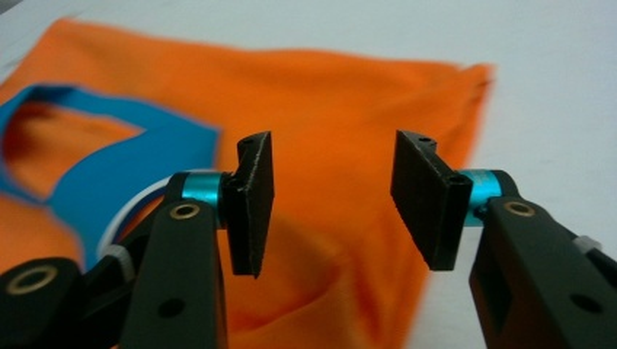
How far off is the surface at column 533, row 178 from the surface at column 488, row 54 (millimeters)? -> roughly 95 millimeters
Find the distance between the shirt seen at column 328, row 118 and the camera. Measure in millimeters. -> Roughly 198 millimeters from the viewpoint.
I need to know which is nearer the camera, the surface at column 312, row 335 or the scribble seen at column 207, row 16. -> I can't spot any scribble.
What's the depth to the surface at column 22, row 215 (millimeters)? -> 210 millimeters, roughly.
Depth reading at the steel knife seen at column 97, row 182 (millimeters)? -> There isn't a steel knife in this view.
